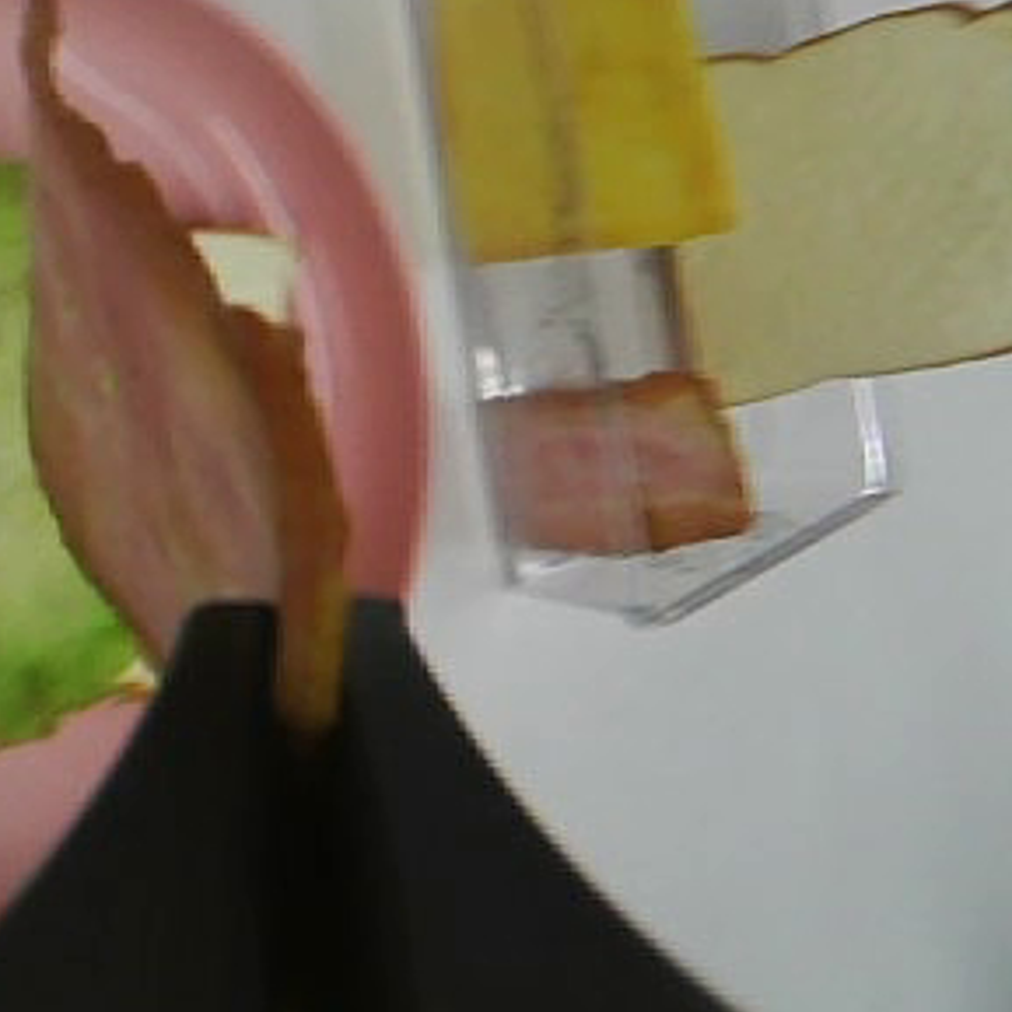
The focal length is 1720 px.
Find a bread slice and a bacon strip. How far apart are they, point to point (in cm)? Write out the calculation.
Bread slice: pixel (943, 162), depth ≈ 49.2 cm
Bacon strip: pixel (625, 467), depth ≈ 44.0 cm
Difference in the image plane ≈ 12.9 cm
Depth difference = 49.2 - 44.0 = 5.2 cm
Total distance = √(difference in the image plane² + depth difference²) = √(12.9² + 5.2²) = 13.9 cm
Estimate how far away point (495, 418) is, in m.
0.482
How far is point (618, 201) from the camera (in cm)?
43.3
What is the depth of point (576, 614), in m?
0.507
